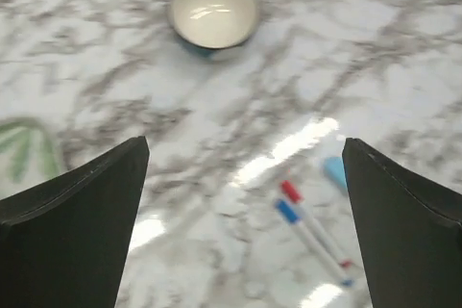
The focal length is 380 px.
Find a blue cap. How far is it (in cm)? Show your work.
Position in the image: (281, 205)
Edge pixels: (278, 200), (295, 222)
Apparent size = √((295 − 278)² + (222 − 200)²) = 28 px
Physical size ≈ 3.3 cm
Depth = focal length × physical size / apparent size = 380 × 3.3 / 28 = 44.8 cm
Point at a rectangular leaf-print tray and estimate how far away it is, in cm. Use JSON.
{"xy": [2, 158], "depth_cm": 41.7}
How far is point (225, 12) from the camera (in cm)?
50.9
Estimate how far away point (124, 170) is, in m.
0.123
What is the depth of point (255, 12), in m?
0.479
